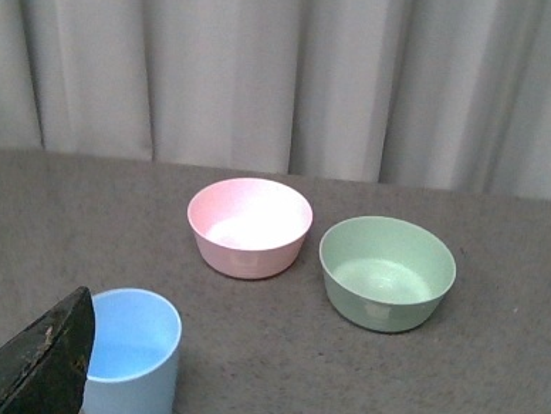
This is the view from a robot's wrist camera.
to point at the cup at (131, 381) how must the gripper move in left right and up down
3.5 inches left and 7.9 inches down

How far must the jaws travel forward to reach the level of the cup at (131, 381)?
roughly 5.9 inches

